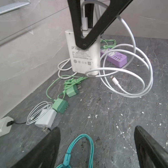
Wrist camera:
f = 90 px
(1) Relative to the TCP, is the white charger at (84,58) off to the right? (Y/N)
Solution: N.
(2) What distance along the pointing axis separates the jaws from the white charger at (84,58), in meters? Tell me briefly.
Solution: The gripper's remaining advance to be level with the white charger at (84,58) is 0.074 m.
